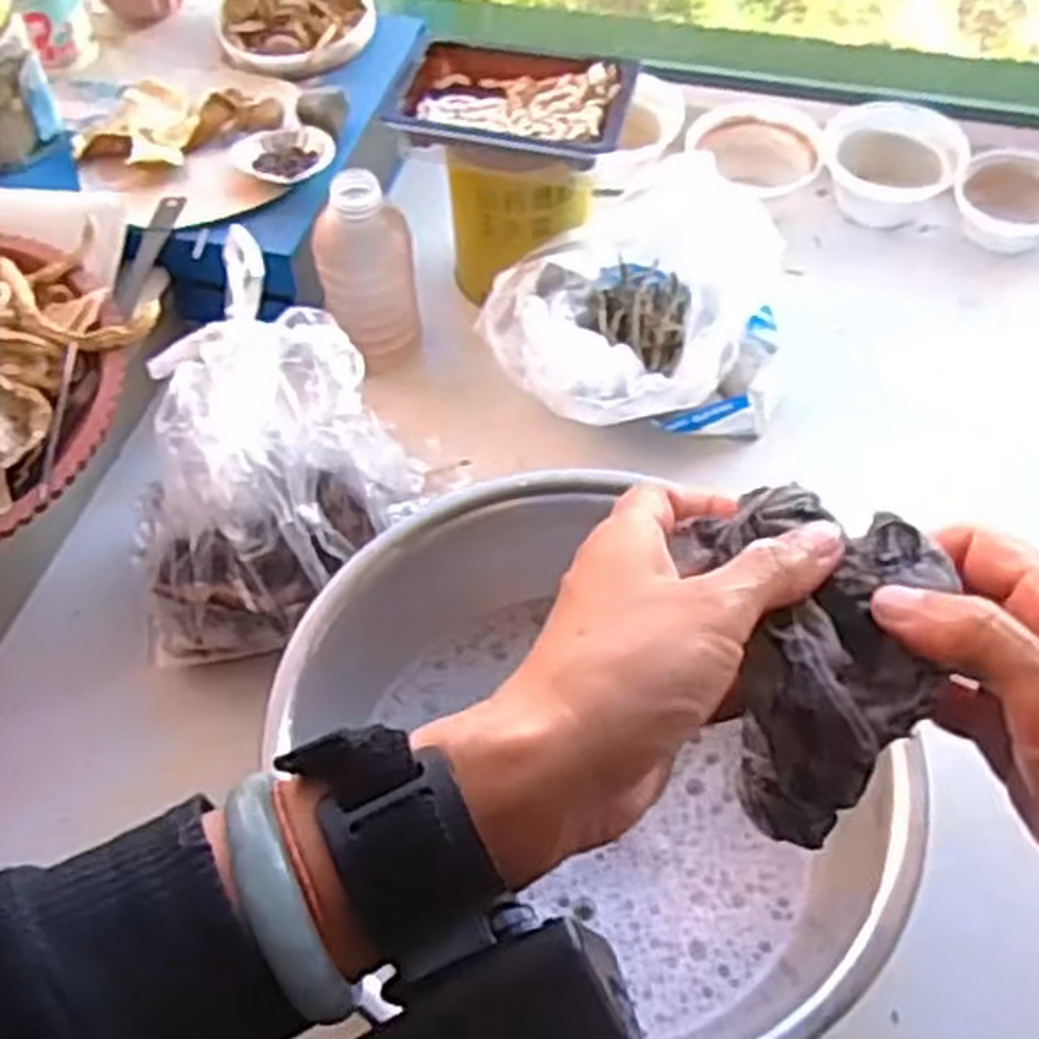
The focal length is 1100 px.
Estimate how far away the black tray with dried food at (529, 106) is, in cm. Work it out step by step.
Edge pixels: (407, 79), (626, 119)
True span ≈ 14.1 cm
Apparent span = sqrt((626 - 407)^2 + (119 - 79)^2) = 223 px
Depth = focal length * true span / apparent span = 1100 * 14.1 / 223 = 69.6 cm
